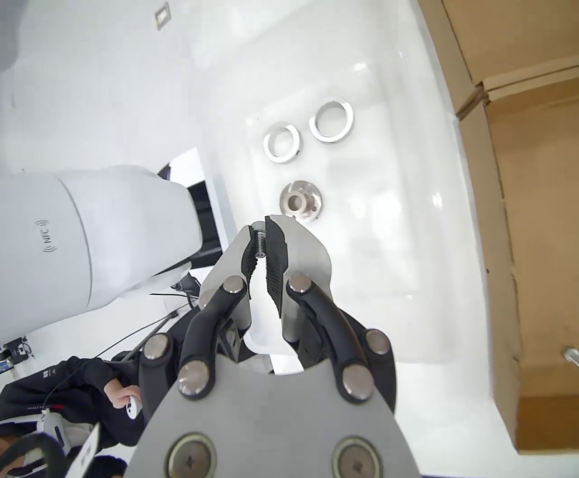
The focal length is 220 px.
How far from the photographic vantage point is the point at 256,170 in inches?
12.10

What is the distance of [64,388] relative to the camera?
765 mm

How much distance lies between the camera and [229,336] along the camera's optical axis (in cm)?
8.2

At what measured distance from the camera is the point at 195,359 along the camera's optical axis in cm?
6.1

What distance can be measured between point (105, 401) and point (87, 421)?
8.9 centimetres

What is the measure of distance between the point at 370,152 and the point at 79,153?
2505 millimetres

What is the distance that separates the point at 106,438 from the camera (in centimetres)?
77.9

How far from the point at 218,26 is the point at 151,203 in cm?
28.3

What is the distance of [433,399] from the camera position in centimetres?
24.9

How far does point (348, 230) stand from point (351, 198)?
3.9 cm

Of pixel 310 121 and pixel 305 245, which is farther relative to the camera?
pixel 310 121

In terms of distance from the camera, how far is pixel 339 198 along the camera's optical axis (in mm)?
261

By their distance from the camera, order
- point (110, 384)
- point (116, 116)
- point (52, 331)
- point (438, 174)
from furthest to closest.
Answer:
point (52, 331), point (116, 116), point (110, 384), point (438, 174)

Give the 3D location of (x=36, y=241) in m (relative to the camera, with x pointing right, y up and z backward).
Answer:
(-0.265, -0.010, -0.230)

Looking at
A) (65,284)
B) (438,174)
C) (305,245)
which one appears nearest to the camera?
(305,245)

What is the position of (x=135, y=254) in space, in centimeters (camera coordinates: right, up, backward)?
(-20.1, -3.2, -31.1)

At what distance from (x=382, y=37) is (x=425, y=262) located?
0.810 feet

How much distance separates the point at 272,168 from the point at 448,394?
362 mm

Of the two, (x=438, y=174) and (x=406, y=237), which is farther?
(x=406, y=237)

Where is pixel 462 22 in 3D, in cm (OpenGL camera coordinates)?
(14.1, 15.7, -13.8)

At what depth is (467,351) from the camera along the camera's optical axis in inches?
8.90

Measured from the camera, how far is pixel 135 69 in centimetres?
141.2

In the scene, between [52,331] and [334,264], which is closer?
[334,264]
